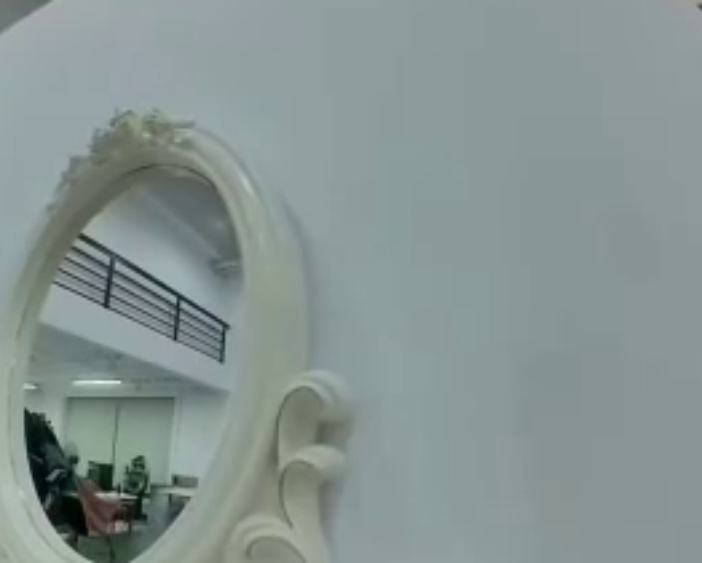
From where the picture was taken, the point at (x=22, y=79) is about 102.3cm away.
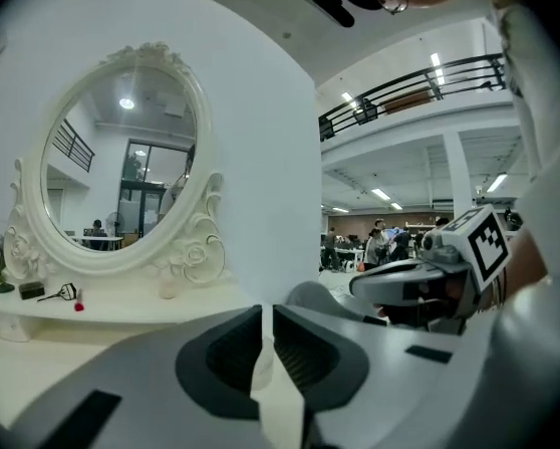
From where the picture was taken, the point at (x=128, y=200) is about 27.1cm away.
